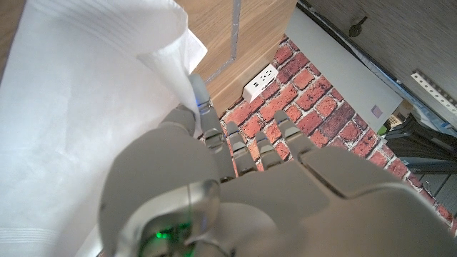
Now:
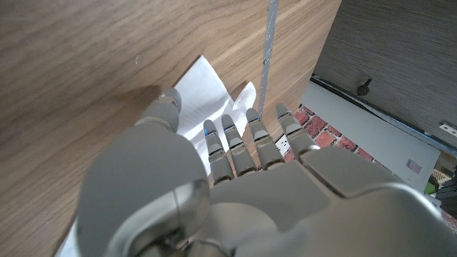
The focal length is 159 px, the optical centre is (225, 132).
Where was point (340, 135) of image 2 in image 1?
[319, 75]
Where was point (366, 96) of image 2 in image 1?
[357, 38]
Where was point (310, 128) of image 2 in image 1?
[292, 65]
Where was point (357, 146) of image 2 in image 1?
[332, 86]
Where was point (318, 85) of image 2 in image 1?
[312, 20]
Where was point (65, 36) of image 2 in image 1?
out of view
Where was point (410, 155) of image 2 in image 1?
[377, 101]
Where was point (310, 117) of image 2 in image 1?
[294, 53]
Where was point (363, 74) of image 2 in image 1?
[361, 10]
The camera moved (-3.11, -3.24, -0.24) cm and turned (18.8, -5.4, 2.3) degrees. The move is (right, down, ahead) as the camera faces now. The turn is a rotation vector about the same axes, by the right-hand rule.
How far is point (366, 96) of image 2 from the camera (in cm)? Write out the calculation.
In image 1: (357, 38)
Lens distortion: small, but non-square pixels can throw off triangulation
Depth ≈ 145.0 cm
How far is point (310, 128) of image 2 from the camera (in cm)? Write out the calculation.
In image 1: (292, 65)
Lens distortion: small, but non-square pixels can throw off triangulation
Depth ≈ 72.8 cm
